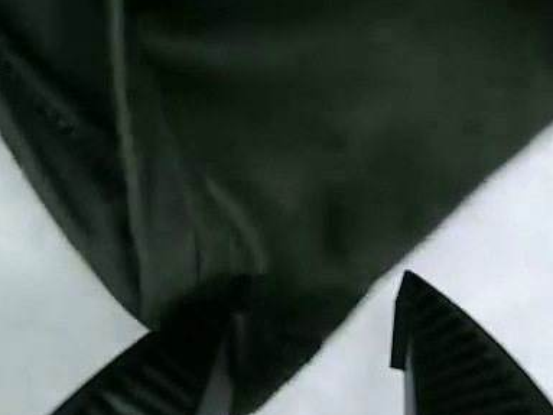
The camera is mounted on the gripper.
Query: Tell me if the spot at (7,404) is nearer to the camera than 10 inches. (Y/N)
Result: Y
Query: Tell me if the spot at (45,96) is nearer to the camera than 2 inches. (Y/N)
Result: N
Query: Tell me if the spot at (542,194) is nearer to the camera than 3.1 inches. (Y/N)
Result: N
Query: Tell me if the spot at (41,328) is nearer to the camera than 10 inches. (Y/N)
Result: Y
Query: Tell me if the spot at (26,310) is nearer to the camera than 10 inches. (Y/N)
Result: Y
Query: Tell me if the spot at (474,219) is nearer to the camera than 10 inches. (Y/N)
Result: Y
